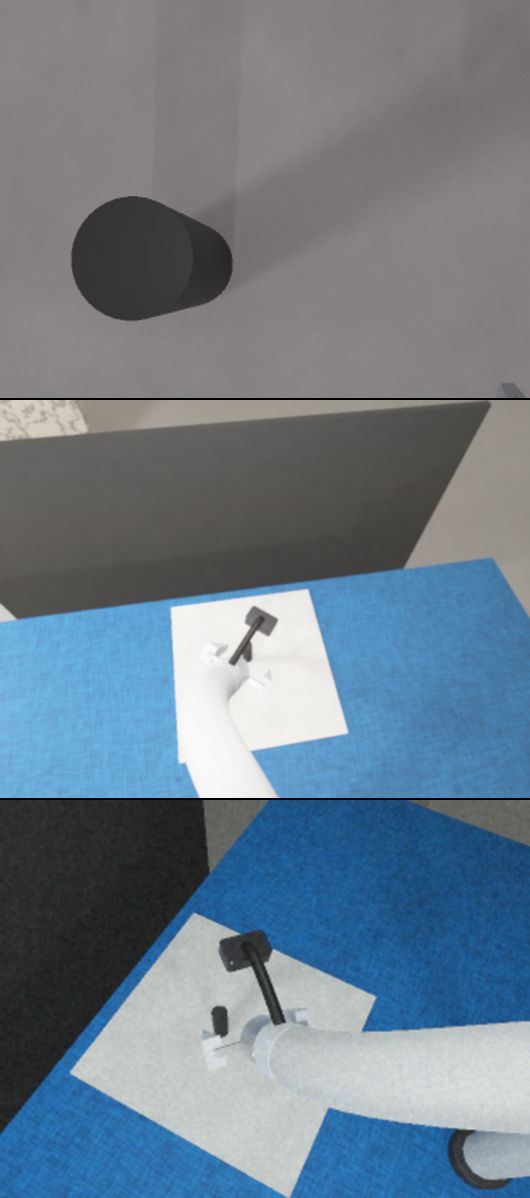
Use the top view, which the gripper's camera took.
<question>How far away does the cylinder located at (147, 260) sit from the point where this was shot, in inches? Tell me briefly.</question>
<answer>The distance between the lens and the cylinder located at (147, 260) is 5.4in.</answer>
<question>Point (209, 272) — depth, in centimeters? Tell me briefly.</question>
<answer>From the viewpoint of this photo, point (209, 272) is 16.1cm away.</answer>
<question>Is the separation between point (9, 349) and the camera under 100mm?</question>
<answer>no</answer>
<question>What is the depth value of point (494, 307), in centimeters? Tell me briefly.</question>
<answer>Point (494, 307) is at a depth of 20.0cm.</answer>
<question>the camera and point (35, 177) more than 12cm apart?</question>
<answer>yes</answer>
